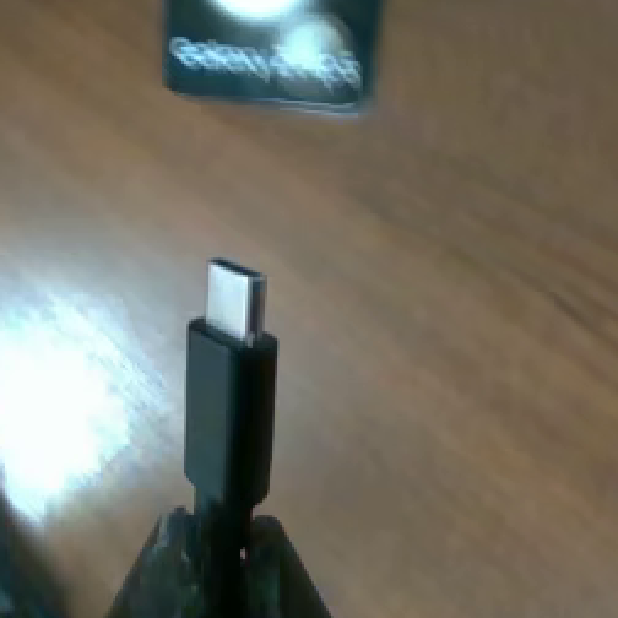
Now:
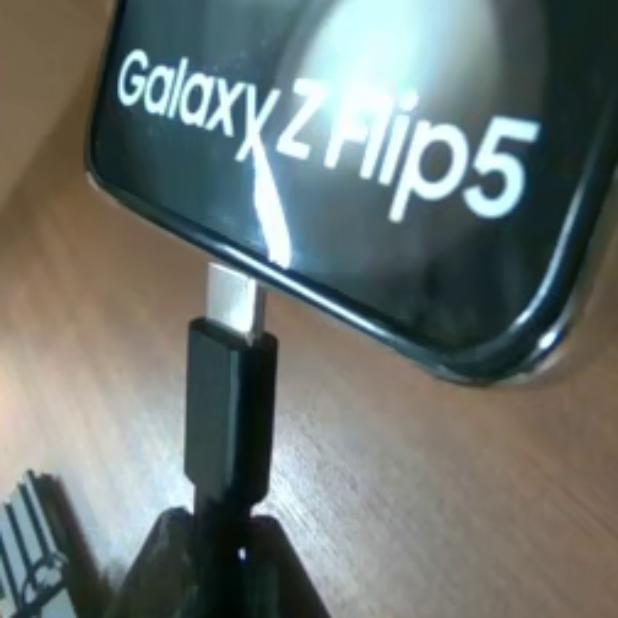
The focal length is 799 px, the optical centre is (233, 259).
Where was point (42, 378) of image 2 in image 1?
out of view
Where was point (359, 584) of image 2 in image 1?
[170, 403]
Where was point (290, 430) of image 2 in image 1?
[103, 293]
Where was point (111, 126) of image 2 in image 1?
moved
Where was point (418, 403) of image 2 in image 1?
[206, 257]
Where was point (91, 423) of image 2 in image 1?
out of view
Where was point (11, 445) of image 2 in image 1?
out of view
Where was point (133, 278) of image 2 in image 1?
out of view
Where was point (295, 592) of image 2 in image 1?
on the gripper
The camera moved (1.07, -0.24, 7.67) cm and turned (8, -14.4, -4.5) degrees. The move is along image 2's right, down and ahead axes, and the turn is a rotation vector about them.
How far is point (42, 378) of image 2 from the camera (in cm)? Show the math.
Same point in image 1: out of view, so can't triangulate
Depth by eye ≈ 66.0 cm
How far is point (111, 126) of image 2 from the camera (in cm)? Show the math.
Same point in image 1: it moved, so can't triangulate
Depth by eye ≈ 9.3 cm
